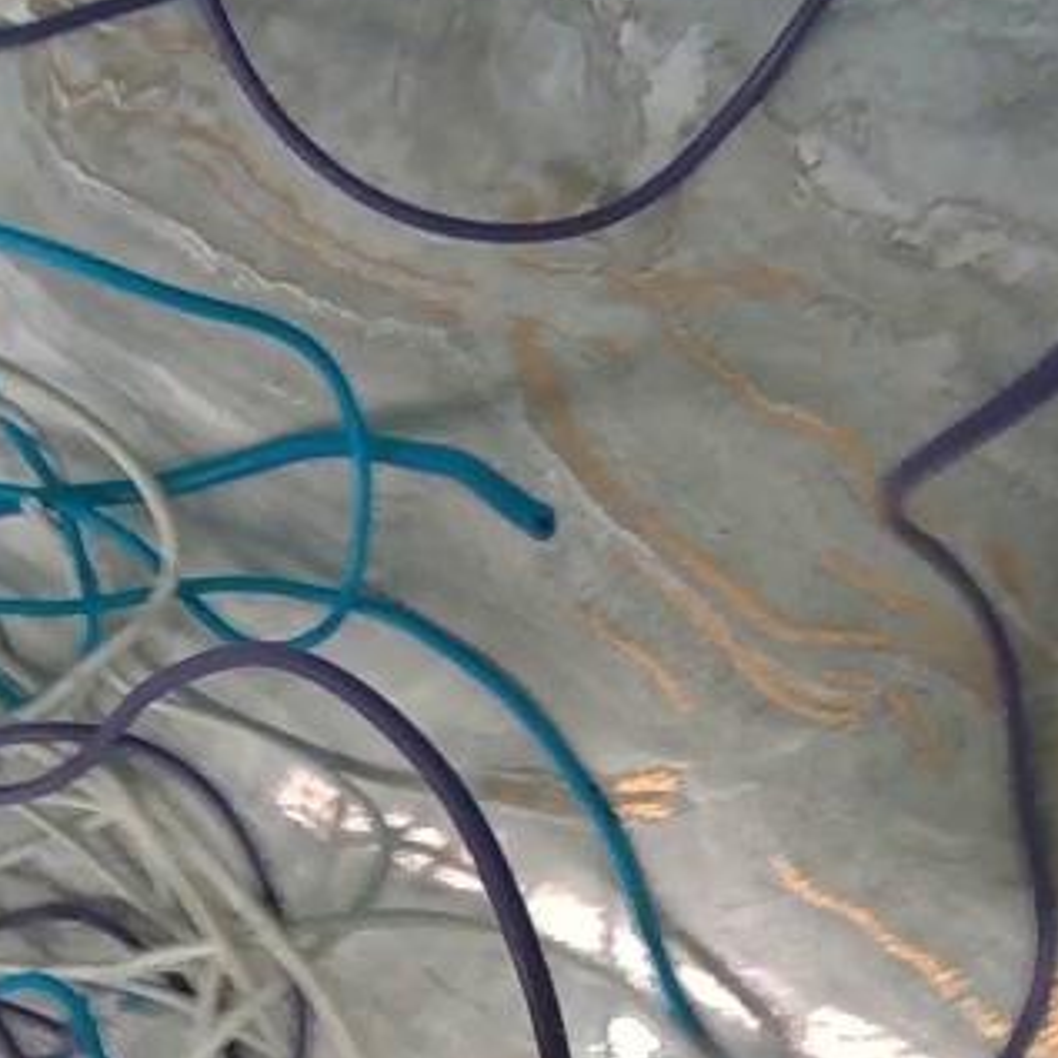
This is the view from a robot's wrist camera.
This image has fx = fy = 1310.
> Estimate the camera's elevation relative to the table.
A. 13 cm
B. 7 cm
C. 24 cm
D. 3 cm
A. 13 cm
